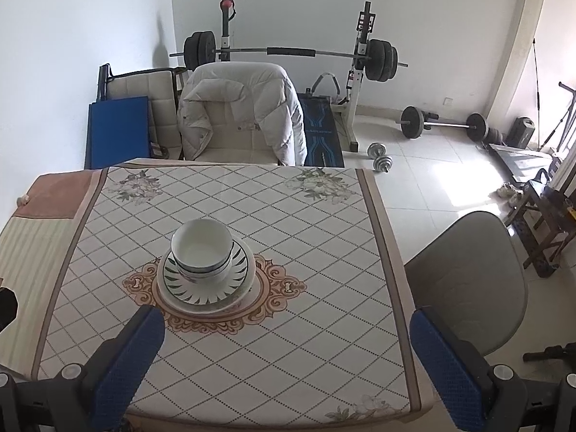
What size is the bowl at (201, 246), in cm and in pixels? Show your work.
Real size ≈ 11.4 cm
Edges: (173, 256), (232, 239)
Apparent size = √((232 − 173)² + (256 − 239)²) = 61 px
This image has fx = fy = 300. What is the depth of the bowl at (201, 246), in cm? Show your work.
Distance = focal length × real size ÷ apparent size = 300 × 11.4 ÷ 61 = 56.1 cm
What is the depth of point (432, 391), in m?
0.467
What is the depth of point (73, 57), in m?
0.891
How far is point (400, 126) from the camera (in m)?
2.504
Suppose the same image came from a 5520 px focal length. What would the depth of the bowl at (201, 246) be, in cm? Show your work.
Distance = focal length × real size ÷ apparent size = 5520 × 11.4 ÷ 61 = 1031.6 cm
